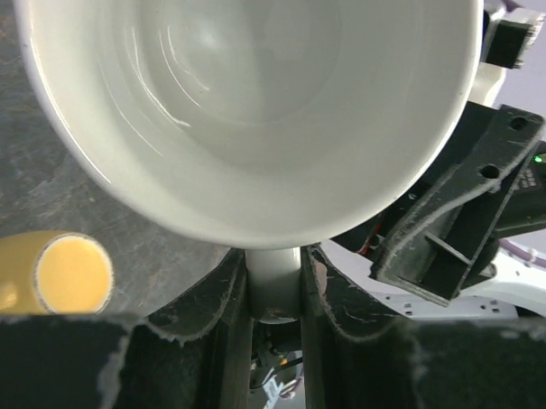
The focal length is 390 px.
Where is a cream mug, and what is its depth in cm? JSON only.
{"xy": [252, 97], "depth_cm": 12.3}
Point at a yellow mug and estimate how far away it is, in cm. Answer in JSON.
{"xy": [37, 273], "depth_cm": 22.2}
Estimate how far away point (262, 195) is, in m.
0.105
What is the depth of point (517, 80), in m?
0.643
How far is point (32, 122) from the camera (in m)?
0.352
